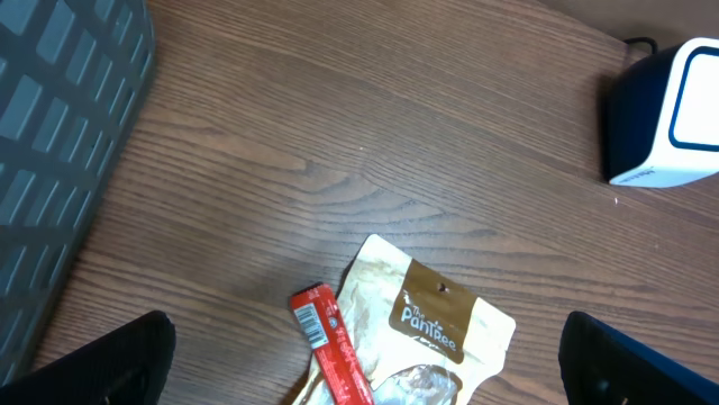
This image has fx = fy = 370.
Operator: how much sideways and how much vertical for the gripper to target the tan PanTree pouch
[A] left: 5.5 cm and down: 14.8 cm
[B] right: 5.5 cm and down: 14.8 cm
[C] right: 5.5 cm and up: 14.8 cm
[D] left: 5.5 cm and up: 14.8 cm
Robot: B
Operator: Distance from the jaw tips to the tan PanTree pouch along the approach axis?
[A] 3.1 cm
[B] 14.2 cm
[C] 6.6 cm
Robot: B
